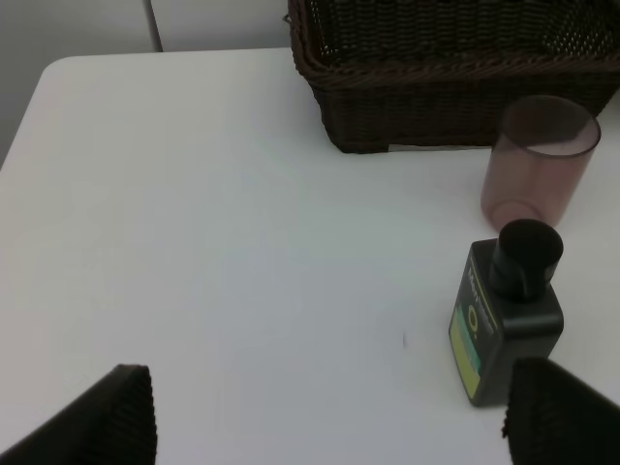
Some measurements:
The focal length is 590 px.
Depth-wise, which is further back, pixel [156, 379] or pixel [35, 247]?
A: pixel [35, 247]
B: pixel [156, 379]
A
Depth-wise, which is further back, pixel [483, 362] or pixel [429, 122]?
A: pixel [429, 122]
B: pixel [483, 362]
A
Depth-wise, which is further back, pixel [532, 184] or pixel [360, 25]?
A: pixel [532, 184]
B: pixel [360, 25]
B
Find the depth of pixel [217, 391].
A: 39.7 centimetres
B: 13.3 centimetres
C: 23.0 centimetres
A
